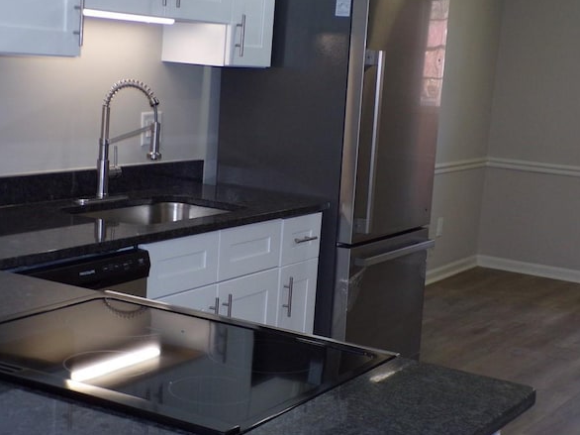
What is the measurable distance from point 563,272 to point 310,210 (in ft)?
11.0

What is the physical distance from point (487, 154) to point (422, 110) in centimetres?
267

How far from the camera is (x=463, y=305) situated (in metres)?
5.56

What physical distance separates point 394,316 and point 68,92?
1.69 meters

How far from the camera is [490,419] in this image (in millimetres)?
1415

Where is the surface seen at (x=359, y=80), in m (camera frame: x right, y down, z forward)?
(0.27, -0.52, 3.57)

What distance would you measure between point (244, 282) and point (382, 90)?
37.8 inches

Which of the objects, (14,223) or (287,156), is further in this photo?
(287,156)

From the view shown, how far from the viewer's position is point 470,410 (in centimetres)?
144

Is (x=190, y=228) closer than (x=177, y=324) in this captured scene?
No

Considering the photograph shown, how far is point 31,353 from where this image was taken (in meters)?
1.54

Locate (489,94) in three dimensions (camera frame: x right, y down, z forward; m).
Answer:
(1.37, -0.84, 6.41)

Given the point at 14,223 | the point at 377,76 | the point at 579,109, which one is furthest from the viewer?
the point at 579,109

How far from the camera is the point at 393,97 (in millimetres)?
3752

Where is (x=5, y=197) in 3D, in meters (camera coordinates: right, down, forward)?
(-0.95, -0.07, 3.09)

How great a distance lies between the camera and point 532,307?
5.62 m

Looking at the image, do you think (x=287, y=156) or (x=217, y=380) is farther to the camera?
(x=287, y=156)

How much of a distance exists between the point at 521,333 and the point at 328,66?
217 centimetres

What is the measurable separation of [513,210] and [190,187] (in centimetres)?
332

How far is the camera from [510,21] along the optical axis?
6.38 meters

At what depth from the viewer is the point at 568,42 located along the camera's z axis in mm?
6156

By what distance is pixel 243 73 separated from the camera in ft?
12.7

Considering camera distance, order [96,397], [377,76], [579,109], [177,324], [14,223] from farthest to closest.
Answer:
[579,109], [377,76], [14,223], [177,324], [96,397]
